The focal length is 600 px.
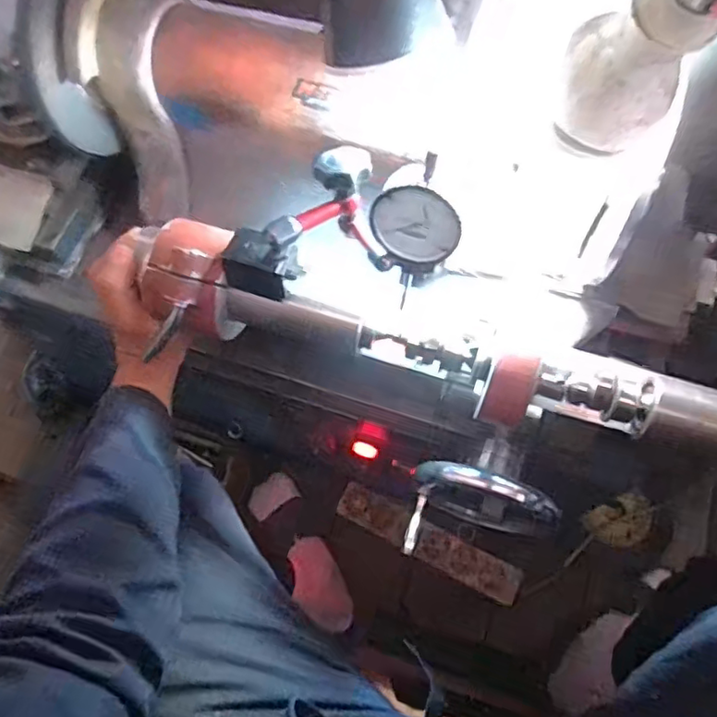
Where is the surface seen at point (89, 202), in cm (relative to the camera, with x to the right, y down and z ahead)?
(-30.9, -17.8, 68.7)

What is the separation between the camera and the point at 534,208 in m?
0.54

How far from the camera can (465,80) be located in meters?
0.49

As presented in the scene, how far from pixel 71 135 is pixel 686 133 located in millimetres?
658

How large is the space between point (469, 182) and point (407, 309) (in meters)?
0.14

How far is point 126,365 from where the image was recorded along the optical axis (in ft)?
1.60

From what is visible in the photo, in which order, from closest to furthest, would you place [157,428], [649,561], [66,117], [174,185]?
[157,428] → [66,117] → [174,185] → [649,561]

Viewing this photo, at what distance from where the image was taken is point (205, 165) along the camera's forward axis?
1.923 ft

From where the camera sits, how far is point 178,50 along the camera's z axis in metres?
0.49

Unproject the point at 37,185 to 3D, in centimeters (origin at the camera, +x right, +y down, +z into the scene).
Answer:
(-34.4, -18.6, 64.3)

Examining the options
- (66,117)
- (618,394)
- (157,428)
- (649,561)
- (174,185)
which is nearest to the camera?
(618,394)

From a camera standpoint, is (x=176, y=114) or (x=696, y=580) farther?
(x=696, y=580)

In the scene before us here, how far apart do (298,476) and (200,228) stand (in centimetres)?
54.4

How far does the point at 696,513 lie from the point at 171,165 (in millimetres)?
933

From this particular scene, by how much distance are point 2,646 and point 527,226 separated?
50.3 cm

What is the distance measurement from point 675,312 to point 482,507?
258mm

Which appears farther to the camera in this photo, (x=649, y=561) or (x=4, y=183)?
(x=649, y=561)

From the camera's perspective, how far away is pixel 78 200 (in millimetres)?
674

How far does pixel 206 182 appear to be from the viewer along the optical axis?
1.984 ft

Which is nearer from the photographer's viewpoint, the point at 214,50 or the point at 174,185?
the point at 214,50

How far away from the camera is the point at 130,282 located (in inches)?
17.53

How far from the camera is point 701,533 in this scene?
0.95 m

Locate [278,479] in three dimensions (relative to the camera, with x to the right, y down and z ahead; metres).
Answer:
(-0.121, 0.183, 0.909)
